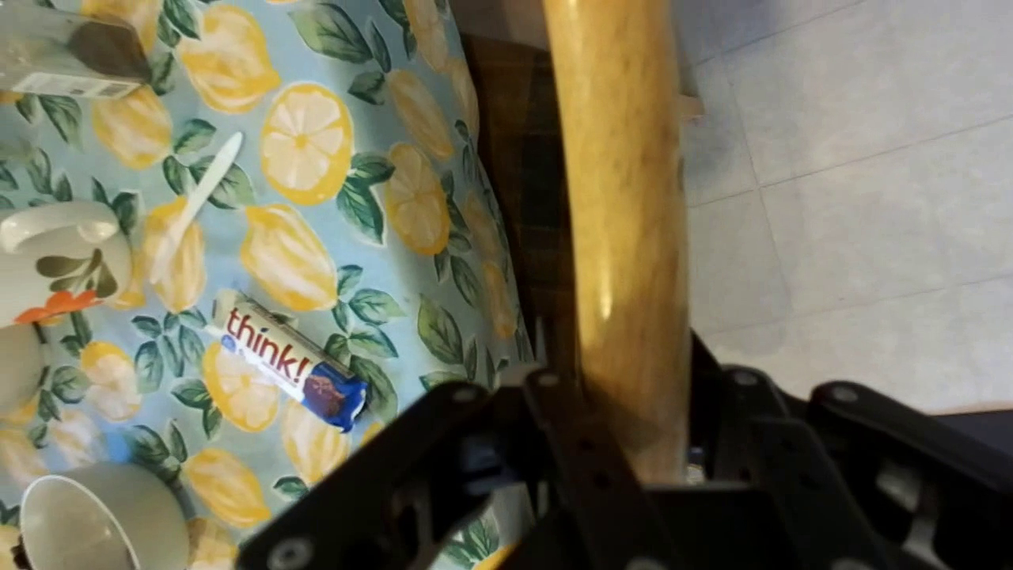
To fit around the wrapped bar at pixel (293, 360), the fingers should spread 4 cm.
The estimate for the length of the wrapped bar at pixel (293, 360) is 13 cm.
